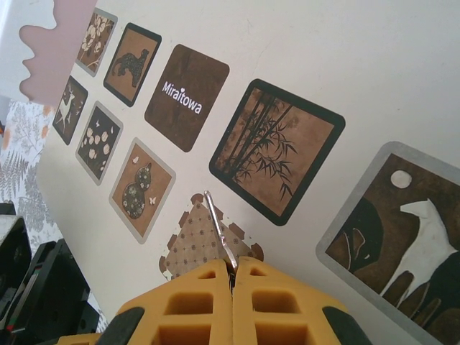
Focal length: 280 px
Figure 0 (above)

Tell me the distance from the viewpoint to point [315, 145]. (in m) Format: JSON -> {"result_m": 0.084}
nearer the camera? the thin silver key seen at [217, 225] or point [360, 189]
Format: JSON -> {"result": "point [360, 189]"}
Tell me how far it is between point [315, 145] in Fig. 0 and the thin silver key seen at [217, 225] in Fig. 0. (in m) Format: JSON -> {"result_m": 0.044}
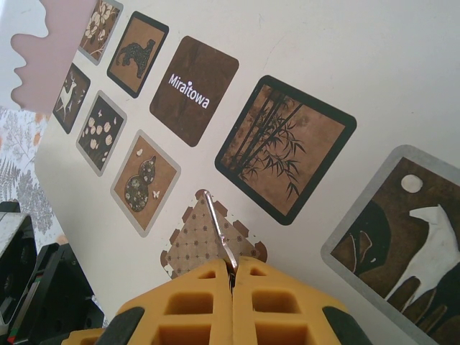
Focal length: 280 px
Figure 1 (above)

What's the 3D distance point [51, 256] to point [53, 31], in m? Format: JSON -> {"result_m": 0.286}
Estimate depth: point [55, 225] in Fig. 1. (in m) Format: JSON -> {"result_m": 0.357}
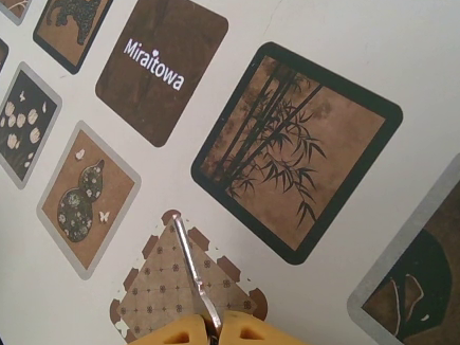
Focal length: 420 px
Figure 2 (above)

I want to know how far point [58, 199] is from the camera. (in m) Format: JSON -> {"result_m": 0.139}
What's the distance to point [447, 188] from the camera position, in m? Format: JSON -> {"result_m": 0.075}
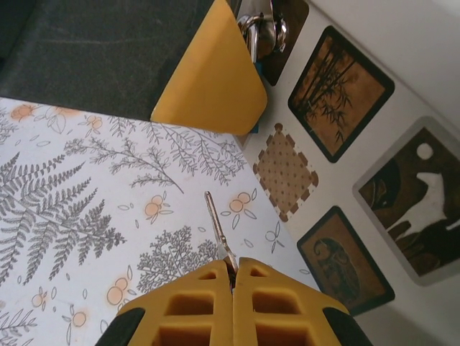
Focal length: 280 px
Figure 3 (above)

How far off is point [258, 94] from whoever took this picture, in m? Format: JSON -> {"result_m": 0.094}
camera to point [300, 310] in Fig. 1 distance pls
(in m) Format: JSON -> {"result_m": 0.064}
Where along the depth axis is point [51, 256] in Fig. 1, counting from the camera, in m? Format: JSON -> {"result_m": 0.198}
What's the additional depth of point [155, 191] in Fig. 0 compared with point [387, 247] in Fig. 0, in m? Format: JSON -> {"result_m": 0.058}
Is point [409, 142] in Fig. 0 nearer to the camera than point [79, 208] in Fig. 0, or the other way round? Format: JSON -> {"result": "point [409, 142] in Fig. 0"}
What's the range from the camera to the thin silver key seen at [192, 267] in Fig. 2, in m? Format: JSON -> {"result_m": 0.103}
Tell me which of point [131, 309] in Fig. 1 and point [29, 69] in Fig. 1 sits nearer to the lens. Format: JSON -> {"result": "point [131, 309] in Fig. 1"}
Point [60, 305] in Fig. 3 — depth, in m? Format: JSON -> {"result_m": 0.179}
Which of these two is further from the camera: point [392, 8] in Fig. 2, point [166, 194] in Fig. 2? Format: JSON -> {"result": "point [166, 194] in Fig. 2"}
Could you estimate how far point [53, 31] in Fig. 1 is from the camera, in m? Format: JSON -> {"result_m": 0.341}
